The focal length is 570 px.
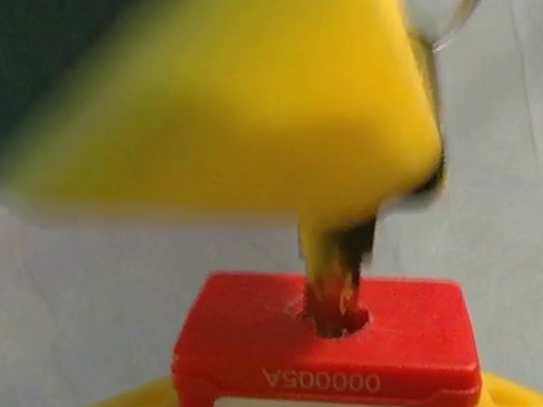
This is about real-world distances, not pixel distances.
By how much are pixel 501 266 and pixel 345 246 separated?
174mm

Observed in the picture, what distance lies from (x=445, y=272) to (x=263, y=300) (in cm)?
17.2

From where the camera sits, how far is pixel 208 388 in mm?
70

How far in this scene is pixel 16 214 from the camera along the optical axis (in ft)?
1.40

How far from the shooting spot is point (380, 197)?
5.9 cm

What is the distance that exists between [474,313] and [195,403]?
183 mm

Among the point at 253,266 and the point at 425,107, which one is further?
the point at 253,266

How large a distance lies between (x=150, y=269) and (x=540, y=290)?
22.0 centimetres

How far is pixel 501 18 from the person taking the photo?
0.689 feet

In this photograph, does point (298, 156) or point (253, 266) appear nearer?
point (298, 156)

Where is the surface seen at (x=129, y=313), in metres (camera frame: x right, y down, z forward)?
(-0.087, 0.068, 0.360)

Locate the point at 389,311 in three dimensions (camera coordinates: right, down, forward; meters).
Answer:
(0.016, 0.014, 0.075)

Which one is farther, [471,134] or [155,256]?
[155,256]

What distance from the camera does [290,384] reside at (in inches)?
2.66

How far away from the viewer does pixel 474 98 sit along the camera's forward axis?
220mm

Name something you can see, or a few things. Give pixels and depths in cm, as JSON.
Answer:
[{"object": "red padlock", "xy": [325, 377], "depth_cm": 6.6}]

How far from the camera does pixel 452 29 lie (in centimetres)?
22.2

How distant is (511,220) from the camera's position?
21.5 centimetres
